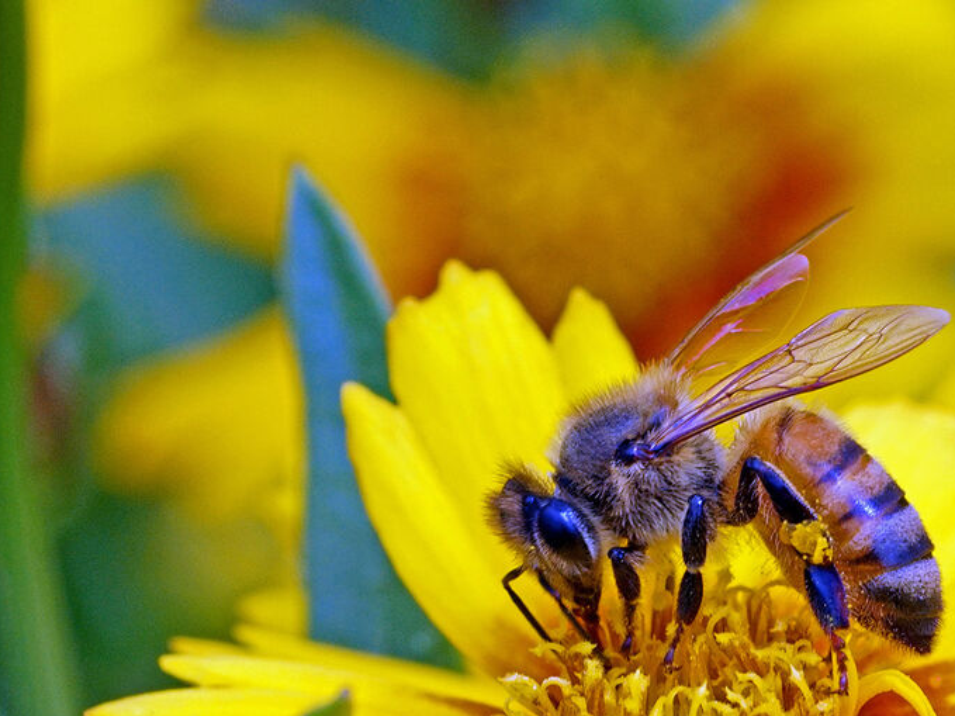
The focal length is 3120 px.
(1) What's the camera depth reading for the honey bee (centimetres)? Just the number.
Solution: 10
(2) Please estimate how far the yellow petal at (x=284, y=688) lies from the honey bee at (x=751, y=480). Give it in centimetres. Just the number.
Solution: 2
